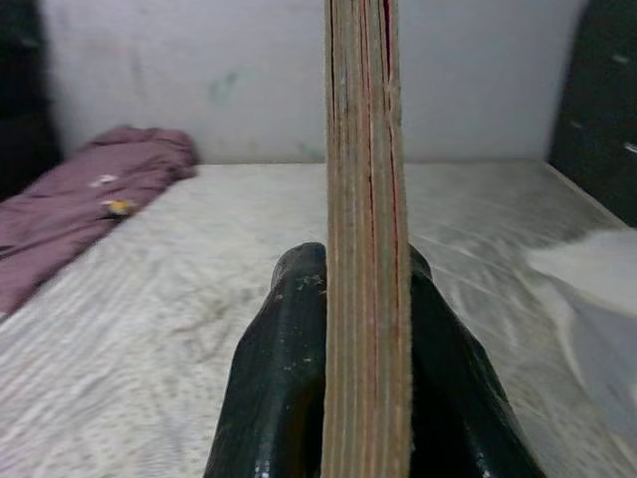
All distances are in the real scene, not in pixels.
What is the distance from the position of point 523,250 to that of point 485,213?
18.3 centimetres

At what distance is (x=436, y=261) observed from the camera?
83.2 cm

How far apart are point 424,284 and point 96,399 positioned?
2.047 feet

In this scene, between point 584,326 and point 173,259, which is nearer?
point 584,326

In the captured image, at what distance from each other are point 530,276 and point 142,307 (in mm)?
686

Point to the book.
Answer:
[363, 250]

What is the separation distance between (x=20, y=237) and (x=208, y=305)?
22.67 inches

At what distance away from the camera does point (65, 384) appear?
0.59 m

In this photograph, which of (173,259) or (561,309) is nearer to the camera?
(561,309)

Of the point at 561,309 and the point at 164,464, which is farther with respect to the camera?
the point at 561,309

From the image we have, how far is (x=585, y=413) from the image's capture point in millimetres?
510

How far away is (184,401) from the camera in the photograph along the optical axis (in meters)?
0.55

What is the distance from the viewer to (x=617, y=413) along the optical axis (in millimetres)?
450

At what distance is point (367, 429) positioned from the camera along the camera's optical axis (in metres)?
0.06

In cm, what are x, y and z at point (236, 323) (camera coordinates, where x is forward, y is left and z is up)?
(68.8, 14.5, -14.4)

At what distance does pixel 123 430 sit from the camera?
512 millimetres

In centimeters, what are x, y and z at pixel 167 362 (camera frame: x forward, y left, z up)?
(61.3, 23.3, -18.9)

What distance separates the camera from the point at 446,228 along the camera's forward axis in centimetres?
95.1
